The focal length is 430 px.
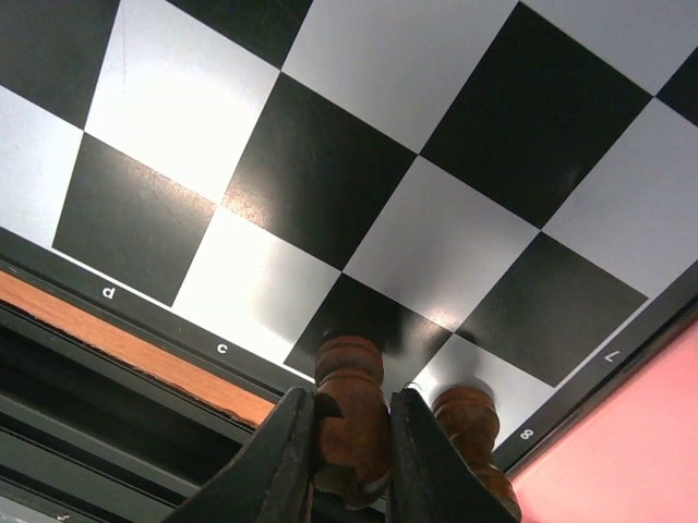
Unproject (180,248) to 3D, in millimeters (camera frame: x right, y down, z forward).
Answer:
(-40, -3, 100)

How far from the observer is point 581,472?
0.14 meters

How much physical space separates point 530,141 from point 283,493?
0.08 m

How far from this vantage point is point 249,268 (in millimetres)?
101

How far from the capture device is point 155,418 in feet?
0.56

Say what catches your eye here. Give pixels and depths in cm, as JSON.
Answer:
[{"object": "pink tray", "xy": [626, 447], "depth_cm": 13.3}, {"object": "board", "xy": [359, 184], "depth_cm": 9.0}]

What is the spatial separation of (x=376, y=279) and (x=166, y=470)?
0.12 m

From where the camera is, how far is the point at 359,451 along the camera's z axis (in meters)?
0.08

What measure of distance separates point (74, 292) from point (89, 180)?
0.103ft

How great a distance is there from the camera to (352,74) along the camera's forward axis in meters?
0.08

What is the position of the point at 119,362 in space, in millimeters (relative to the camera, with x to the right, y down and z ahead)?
(-91, 40, 167)

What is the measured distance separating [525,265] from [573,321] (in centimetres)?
2.0

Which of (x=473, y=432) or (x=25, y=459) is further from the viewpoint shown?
(x=25, y=459)

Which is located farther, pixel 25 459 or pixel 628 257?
pixel 25 459

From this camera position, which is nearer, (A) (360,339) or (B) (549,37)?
(B) (549,37)

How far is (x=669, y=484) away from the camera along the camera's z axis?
0.14 m

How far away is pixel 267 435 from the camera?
2.72 inches

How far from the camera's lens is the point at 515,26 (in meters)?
0.08
